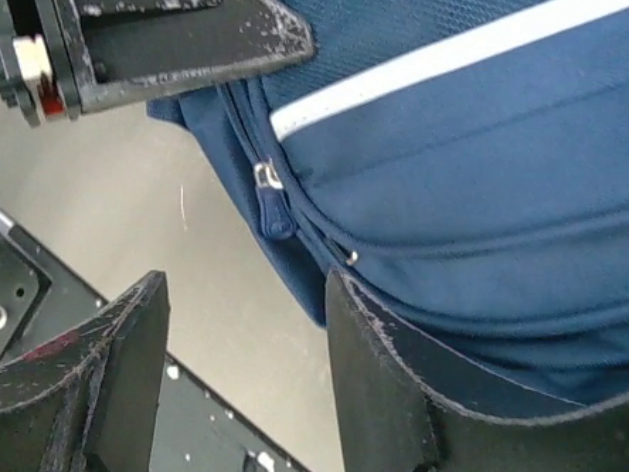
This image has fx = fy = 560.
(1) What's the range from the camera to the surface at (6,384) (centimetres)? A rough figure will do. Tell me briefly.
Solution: 7 centimetres from the camera.
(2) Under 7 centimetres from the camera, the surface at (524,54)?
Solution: no
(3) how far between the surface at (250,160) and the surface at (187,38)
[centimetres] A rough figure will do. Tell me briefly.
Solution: Around 6 centimetres.
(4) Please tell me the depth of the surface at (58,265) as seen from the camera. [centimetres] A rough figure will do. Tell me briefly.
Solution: 32 centimetres, roughly.
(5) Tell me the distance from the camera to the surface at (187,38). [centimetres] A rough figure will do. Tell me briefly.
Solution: Estimated at 17 centimetres.
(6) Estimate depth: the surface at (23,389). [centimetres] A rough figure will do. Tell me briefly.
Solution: Roughly 7 centimetres.
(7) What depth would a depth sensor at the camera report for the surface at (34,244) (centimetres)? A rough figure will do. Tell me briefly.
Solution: Roughly 33 centimetres.
